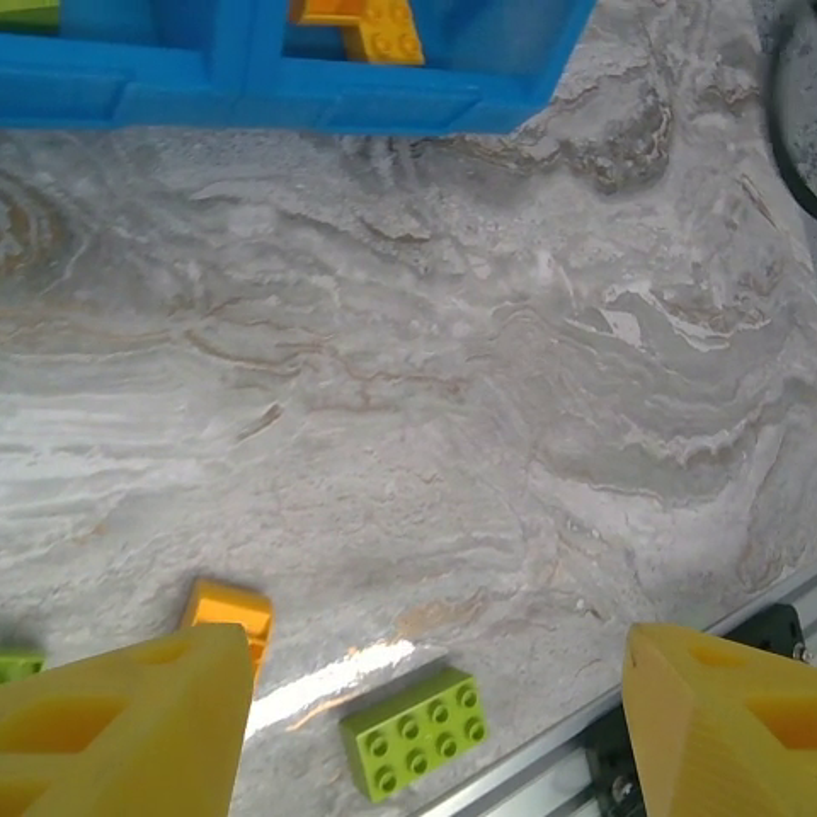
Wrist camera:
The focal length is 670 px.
farther object (the blue tray at (217, 63) | the green brick at (424, 727)):
green brick
the green brick at (424, 727) end-to-end length (millimetres):
65
true width of the green brick at (424, 727) (millimetres):
35
